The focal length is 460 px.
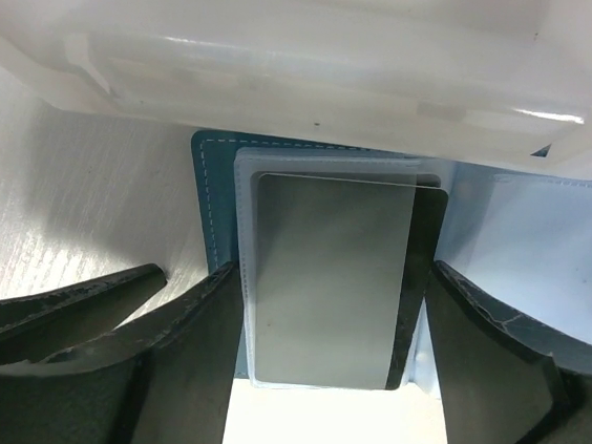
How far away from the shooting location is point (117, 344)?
84 mm

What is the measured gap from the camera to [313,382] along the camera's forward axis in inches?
6.54

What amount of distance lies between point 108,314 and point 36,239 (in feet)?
0.13

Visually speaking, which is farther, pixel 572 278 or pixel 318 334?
pixel 318 334

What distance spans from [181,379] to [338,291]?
0.218 ft

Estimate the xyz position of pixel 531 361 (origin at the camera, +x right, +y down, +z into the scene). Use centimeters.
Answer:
(3.6, 2.1, 6.6)

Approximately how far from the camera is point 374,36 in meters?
0.11

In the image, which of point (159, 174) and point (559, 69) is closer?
point (559, 69)

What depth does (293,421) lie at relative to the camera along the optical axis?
7.91 inches

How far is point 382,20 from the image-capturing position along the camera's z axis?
11.1 centimetres

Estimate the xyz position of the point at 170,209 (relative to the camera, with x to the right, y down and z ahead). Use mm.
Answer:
(-39, -4, 146)

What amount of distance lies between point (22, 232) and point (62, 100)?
5.1cm

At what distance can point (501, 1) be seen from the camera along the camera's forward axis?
106 mm

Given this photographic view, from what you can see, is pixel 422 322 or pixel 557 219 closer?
pixel 557 219

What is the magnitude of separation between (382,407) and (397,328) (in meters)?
0.06

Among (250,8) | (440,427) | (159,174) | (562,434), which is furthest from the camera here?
(440,427)

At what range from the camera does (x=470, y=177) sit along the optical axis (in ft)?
0.40

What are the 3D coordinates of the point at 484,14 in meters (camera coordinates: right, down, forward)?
(0.047, -0.052, 0.108)

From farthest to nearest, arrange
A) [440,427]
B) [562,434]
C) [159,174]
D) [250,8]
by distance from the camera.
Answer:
[440,427]
[159,174]
[250,8]
[562,434]

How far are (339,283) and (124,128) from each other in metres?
0.08

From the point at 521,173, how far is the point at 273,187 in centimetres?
6.8

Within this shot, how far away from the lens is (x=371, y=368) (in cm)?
16.1

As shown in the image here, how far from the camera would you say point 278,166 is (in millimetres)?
124
